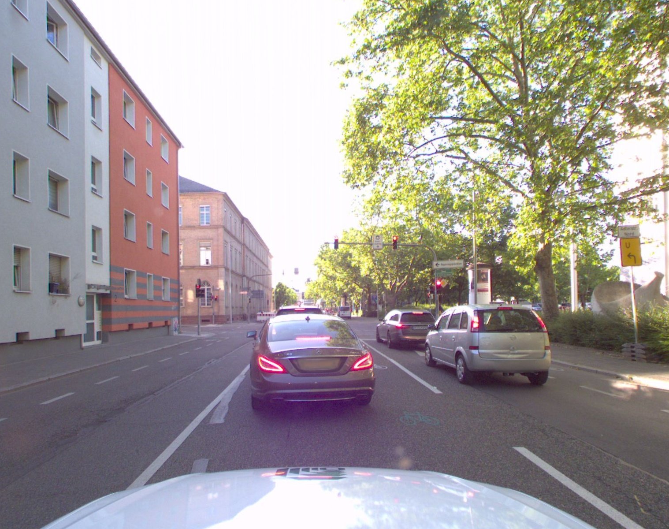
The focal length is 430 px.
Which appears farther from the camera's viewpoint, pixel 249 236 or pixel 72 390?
pixel 249 236

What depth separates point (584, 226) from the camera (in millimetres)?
19421

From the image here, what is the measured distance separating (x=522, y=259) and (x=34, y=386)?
1719cm

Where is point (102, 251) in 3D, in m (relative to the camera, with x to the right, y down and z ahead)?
(-9.71, -0.50, 17.19)

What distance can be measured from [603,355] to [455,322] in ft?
18.9

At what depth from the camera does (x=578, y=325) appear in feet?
47.7

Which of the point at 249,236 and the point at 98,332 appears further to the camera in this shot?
the point at 249,236

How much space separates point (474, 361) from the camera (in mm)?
8244

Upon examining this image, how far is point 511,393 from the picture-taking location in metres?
7.65

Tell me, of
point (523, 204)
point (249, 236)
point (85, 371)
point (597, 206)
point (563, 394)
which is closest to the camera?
point (563, 394)

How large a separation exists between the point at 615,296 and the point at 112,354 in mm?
17562

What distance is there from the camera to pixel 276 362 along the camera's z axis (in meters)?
5.68

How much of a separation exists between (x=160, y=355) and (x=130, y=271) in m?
7.32

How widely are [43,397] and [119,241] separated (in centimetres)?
1240

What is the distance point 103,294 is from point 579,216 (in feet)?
64.2

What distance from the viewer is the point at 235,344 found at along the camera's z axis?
60.7 feet

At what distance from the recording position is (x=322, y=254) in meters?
70.9

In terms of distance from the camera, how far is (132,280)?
20.2 m

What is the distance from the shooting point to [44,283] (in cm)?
1303

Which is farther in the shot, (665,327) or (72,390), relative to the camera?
(665,327)

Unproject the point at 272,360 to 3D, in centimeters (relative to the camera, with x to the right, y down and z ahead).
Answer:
(-87, 130, 569)

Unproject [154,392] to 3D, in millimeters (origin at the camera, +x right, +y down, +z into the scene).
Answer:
(-3615, 2498, 8018)

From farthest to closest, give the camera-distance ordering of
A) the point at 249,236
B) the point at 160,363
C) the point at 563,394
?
1. the point at 249,236
2. the point at 160,363
3. the point at 563,394
